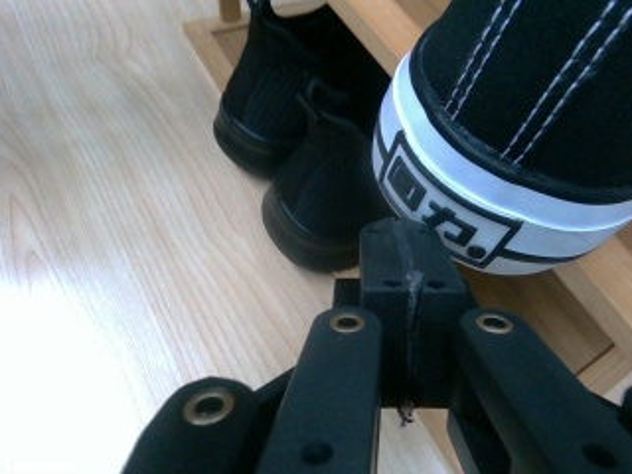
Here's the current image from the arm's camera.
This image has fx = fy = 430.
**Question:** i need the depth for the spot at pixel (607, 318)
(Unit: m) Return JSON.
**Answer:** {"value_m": 0.123}

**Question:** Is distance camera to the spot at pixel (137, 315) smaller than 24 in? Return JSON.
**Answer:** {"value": true}

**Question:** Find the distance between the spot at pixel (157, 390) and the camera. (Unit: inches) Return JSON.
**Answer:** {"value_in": 10.7}

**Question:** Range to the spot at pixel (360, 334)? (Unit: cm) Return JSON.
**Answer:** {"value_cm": 7.2}

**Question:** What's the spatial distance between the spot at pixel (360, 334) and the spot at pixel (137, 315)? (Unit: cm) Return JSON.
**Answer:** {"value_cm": 25.5}

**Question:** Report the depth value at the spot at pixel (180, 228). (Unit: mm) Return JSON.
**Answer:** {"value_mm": 327}

